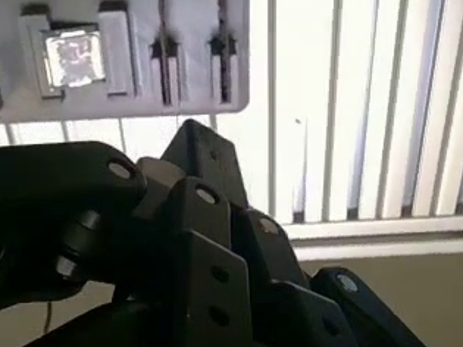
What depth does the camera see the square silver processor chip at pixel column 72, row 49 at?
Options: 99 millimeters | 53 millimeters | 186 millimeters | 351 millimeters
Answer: 351 millimeters
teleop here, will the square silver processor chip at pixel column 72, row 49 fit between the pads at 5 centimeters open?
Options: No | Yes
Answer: Yes
